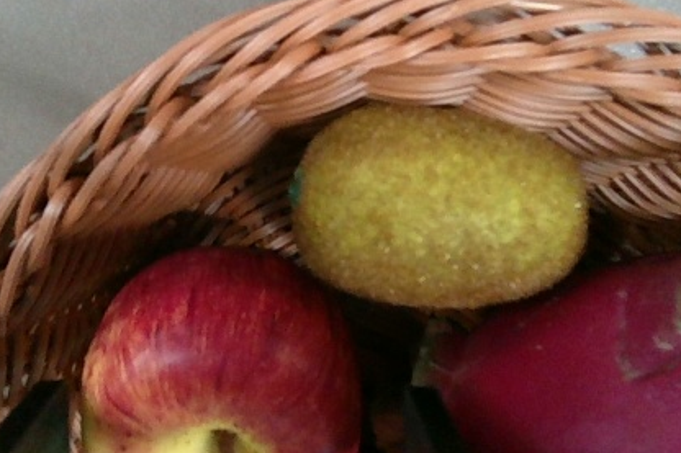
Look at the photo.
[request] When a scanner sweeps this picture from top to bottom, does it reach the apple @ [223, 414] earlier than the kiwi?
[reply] No
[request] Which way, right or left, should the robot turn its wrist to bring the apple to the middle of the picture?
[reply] Left
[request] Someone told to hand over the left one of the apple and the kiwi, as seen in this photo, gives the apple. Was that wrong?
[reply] No
